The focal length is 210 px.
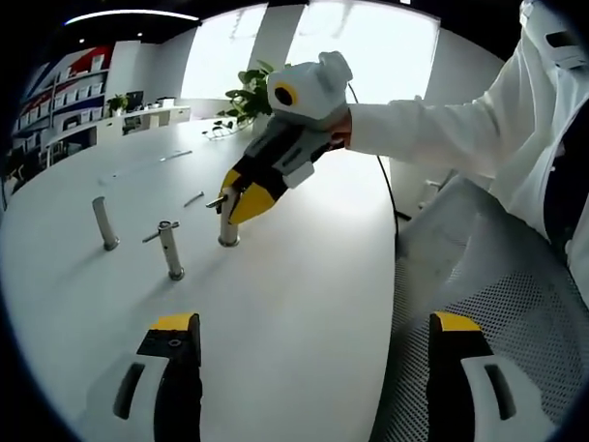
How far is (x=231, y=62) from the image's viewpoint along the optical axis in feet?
7.856

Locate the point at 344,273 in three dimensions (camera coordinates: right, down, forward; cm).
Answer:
(6.0, 6.3, 23.6)

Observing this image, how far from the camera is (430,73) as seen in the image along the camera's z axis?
4.707 ft

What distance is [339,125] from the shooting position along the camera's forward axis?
0.687 feet

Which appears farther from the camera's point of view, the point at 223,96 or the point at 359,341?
the point at 223,96

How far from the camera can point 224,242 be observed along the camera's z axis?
0.237 meters

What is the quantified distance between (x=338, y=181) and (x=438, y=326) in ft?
1.566

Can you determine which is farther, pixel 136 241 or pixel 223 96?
pixel 223 96

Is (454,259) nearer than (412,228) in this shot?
Yes

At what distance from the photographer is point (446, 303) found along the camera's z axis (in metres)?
0.167

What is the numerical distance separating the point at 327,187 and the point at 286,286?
12.09 inches

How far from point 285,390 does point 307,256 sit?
0.527 ft

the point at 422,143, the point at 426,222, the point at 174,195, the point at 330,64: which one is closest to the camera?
the point at 330,64

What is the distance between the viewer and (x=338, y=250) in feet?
0.885

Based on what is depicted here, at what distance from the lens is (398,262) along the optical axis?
0.292 m

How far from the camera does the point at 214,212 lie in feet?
0.957

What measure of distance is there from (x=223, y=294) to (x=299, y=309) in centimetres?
7.4

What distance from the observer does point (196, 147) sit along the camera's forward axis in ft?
1.884

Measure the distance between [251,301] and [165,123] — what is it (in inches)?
130.93

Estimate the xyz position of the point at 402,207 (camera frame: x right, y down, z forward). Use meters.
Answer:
(1.321, -0.175, 2.258)

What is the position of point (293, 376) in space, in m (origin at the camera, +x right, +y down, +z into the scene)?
(-0.003, 0.120, 0.125)

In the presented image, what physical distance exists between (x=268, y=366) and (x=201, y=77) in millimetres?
4057

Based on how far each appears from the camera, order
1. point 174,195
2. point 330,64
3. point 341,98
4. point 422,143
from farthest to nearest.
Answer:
point 174,195, point 422,143, point 341,98, point 330,64
